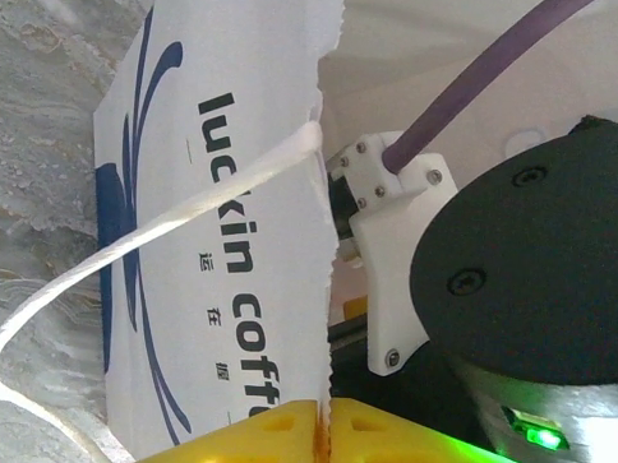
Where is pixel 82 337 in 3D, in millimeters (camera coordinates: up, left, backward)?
(-69, 146, -322)

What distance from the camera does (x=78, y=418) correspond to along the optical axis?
1.045 feet

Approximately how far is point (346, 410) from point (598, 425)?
0.037m

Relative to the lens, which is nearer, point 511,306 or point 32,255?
point 511,306

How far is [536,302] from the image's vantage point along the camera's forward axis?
72 mm

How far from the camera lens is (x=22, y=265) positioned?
0.998 ft

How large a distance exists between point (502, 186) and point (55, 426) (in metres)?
0.317

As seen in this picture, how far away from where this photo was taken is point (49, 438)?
0.308 metres

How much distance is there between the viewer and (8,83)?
30.4 centimetres

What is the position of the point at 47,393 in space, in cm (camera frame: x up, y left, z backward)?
(-10.1, 16.2, -30.9)

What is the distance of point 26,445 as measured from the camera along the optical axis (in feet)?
0.986

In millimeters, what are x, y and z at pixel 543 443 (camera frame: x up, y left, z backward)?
(-32, -35, -73)

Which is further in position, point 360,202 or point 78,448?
point 78,448

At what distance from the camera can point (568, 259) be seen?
0.243 feet

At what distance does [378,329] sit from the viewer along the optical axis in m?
0.155

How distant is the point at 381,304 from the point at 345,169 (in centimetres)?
4.4

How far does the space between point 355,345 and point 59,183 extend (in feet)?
0.788

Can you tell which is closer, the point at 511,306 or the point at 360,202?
the point at 511,306

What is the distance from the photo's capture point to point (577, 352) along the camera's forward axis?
0.206ft

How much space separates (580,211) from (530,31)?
55 mm

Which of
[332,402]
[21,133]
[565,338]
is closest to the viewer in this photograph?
[565,338]

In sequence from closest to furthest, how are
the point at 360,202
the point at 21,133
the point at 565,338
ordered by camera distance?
the point at 565,338 → the point at 360,202 → the point at 21,133

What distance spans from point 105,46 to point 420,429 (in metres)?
0.343
